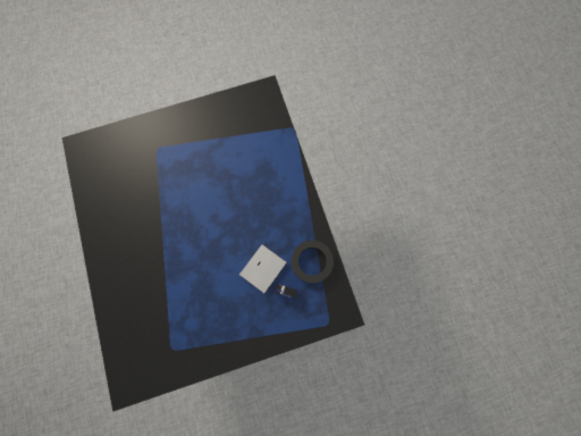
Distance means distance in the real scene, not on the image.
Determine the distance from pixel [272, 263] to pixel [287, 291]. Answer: 3.4 in
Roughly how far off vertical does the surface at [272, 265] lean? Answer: 90°
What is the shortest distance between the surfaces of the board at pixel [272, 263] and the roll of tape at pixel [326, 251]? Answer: 0.5 in
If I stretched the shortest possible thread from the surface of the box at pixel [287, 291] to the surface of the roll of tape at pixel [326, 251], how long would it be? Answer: 1.2 in
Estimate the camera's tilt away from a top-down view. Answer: 13°
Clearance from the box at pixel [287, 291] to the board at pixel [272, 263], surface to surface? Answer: 0.6 in
